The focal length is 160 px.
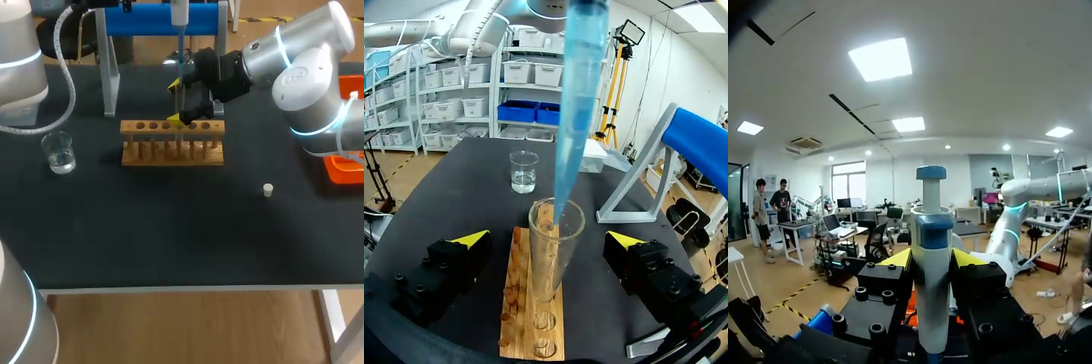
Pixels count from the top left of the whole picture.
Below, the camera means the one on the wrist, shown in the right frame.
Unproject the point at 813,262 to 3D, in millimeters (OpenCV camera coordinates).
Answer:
(-1797, 1408, 2275)

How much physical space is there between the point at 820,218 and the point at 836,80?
2173mm

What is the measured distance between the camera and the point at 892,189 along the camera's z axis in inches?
210.10

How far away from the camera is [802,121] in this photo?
233.9 centimetres

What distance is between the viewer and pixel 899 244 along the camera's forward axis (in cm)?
365.5

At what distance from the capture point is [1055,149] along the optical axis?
3.83m

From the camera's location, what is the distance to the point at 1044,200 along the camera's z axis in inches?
17.14

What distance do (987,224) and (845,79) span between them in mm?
4955

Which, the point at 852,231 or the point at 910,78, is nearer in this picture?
the point at 910,78

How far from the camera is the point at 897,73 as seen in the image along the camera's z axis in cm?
154.7

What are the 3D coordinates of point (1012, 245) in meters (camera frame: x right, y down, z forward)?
(0.302, 0.189, 0.382)

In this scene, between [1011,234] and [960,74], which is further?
[960,74]

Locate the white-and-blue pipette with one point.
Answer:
(932, 228)

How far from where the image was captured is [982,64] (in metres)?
1.36

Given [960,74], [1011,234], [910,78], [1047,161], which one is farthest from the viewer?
[1047,161]

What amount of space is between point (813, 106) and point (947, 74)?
1.99 metres

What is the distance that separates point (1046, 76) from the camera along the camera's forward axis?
1.16 meters

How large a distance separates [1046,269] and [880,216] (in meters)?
4.14
